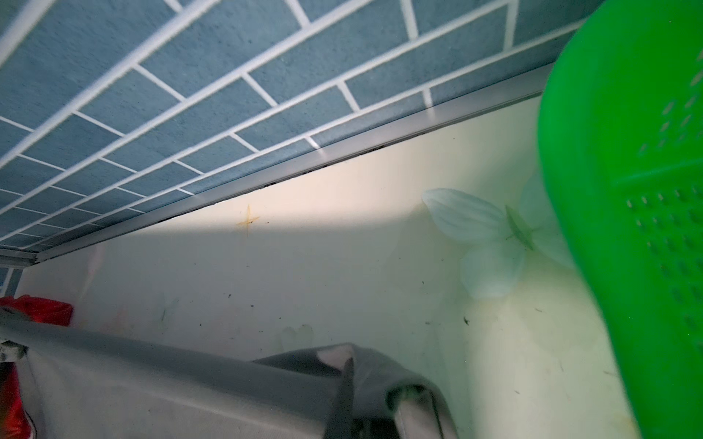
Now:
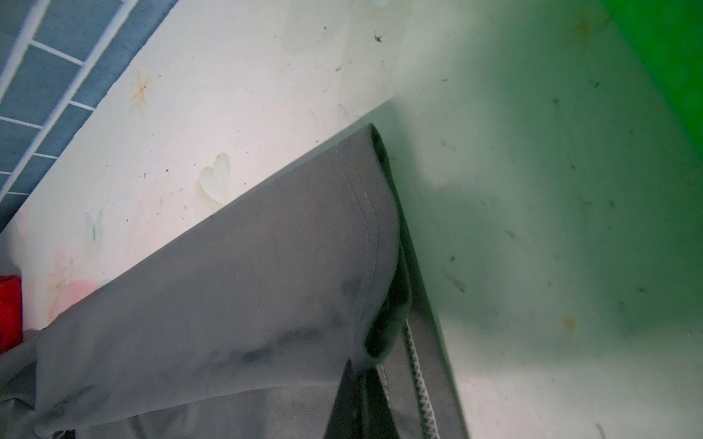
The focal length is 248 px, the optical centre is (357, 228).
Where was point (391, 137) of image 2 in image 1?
[463, 410]
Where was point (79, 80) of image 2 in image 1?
[193, 180]
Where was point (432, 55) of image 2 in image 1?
[508, 364]
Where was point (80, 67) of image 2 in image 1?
[200, 175]
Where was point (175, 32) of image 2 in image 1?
[291, 197]
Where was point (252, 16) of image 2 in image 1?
[362, 231]
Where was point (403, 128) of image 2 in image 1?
[475, 409]
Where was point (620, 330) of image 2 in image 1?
out of view
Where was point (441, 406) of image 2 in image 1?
out of view
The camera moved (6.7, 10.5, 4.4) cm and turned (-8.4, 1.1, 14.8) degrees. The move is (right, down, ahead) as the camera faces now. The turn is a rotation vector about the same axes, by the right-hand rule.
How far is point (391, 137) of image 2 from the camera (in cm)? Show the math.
In image 1: (463, 410)
Lens distortion: small, but non-square pixels can throw off triangulation
Depth ≈ 12.3 cm
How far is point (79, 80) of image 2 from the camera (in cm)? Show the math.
In image 1: (193, 180)
Lens distortion: small, but non-square pixels can throw off triangulation
Depth ≈ 27.3 cm
